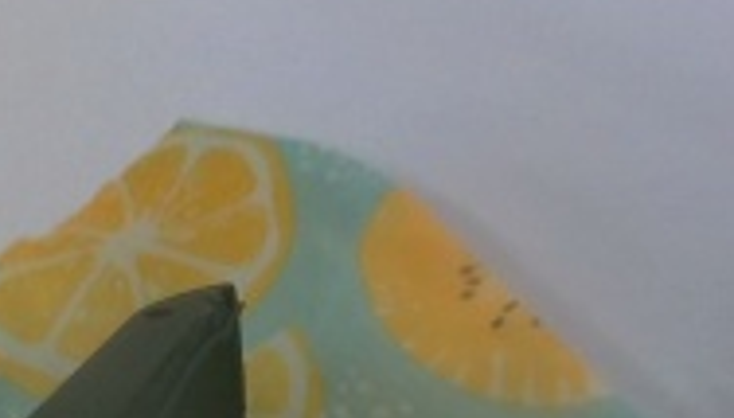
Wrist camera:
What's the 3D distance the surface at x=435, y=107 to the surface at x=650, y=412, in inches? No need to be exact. 3 inches.
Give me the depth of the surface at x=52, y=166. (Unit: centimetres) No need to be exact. 16 centimetres.
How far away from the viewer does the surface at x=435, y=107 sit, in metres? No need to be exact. 0.16 metres.
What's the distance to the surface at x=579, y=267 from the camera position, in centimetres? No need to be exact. 13 centimetres.
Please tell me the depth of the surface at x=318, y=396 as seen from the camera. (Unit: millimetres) 107 millimetres.
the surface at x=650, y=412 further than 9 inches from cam No.
